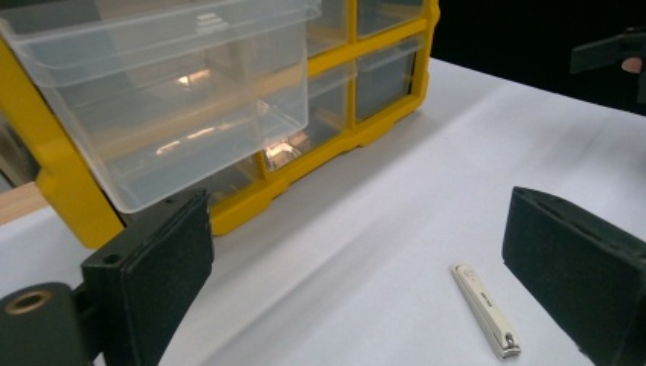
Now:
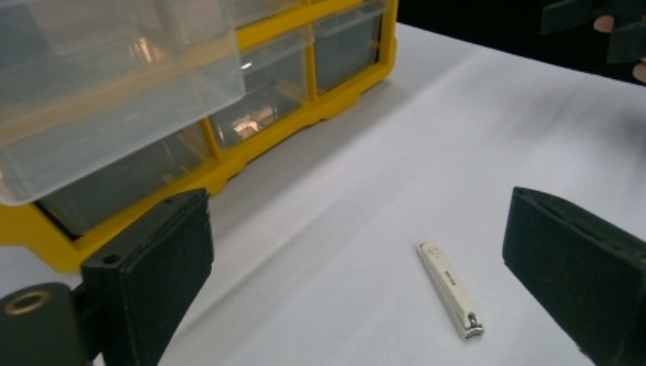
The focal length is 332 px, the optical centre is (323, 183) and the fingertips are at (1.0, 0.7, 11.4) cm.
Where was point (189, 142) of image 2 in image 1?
[239, 163]
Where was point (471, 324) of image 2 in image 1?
[508, 344]
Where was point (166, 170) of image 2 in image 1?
[218, 187]
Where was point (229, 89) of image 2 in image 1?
[294, 119]
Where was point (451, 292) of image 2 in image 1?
[488, 313]
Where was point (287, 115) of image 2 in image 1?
[327, 141]
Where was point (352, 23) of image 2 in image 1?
[390, 59]
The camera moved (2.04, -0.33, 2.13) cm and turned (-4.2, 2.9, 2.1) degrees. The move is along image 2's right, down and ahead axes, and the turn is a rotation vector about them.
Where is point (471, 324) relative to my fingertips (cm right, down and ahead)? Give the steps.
In image 1: (508, 344)
Lens distortion: small
Without the rotation = (508, 344) rotated by (4.2, -2.9, -2.1) degrees = (486, 305)
Parallax in y = 305 − 324 = -19 px
Pixels from centre = 305 − 183 = 122 px
Depth = (focal length × move down − pixels from centre × move ahead) ÷ parallax = (332 × (-0.33) − 122 × 2.13) ÷ (-19) = (-109.56 − 259.86) ÷ (-19) = -369.42 ÷ (-19) = 19.4 cm
Right of the camera ≈ 8.8 cm
Down from the camera ≈ 8.4 cm
From the fingertips = (right, down, depth) − fingertips = (8.8, 8.4, 19.4) − (1.0, 0.7, 11.4) = (7.8, 7.7, 8.0) cm
Between the fingers? no
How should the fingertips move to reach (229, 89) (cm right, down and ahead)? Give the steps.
In image 1: (294, 119)
Lens distortion: small
Without the rotation = (294, 119) rotated by (4.2, -2.9, -2.1) degrees = (273, 94)
Parallax in x = 273 − 229 = 44 px
Pixels from centre = 273 − 323 = -50 px
Depth = (focal length × move right − pixels from centre × move ahead) ÷ parallax = (332 × 2.04 − (-50) × 2.13) ÷ 44 = (677.28 − (-106.5)) ÷ 44 = 783.78 ÷ 44 = 17.8 cm
Right of the camera = (x − centre x) × depth ÷ focal length = (229 − 323) × 17.8 ÷ 332 = -5.0 cm
Down from the camera = (y − centre y) × depth ÷ focal length = (89 − 183) × 17.8 ÷ 332 = -5.0 cm
From the fingertips = (right, down, depth) − fingertips = (-5.0, -5.0, 17.8) − (1.0, 0.7, 11.4) = (-6.0, -5.7, 6.4) cm
Between the fingers? no
